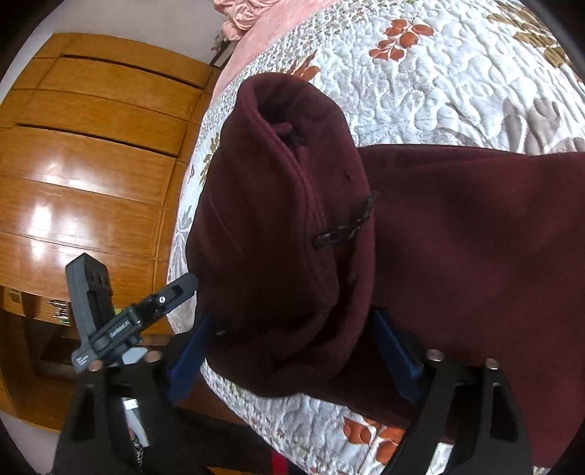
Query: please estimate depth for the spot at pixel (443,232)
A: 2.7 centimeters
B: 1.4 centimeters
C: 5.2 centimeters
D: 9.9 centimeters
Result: D
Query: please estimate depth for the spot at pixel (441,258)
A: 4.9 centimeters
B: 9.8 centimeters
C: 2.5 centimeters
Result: B
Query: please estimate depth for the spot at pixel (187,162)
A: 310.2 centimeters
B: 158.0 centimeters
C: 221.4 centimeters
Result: B
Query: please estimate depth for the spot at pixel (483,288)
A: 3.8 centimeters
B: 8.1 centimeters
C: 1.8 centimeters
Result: B
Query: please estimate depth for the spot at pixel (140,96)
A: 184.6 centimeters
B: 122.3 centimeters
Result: B
